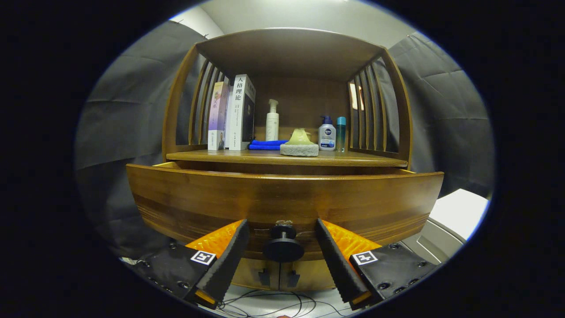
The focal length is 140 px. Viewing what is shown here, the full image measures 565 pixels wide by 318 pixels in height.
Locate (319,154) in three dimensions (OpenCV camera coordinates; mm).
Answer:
(74, -25, 315)

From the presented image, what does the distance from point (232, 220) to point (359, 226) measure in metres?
0.151

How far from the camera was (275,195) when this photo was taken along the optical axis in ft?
0.453

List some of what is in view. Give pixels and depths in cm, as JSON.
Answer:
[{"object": "drawer", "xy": [282, 198], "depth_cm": 13.9}, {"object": "countertop", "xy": [287, 157], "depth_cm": 24.1}, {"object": "knob", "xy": [283, 245], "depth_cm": 11.0}]

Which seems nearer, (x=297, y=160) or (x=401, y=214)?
(x=401, y=214)

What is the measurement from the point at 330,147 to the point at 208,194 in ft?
1.416

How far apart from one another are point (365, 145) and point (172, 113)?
22.33 inches

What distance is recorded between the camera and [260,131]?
56.1cm

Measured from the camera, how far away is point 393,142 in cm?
30.5

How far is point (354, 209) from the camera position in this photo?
0.142 m

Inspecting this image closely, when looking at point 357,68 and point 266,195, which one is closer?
point 266,195

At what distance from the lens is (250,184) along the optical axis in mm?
136

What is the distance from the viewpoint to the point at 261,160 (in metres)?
0.238

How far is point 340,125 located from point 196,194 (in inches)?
19.29

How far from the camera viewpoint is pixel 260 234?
0.477ft

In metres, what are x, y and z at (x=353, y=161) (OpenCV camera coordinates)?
(0.117, -0.007, 0.233)

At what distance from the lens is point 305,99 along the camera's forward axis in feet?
1.803

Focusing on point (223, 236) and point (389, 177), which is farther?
point (389, 177)
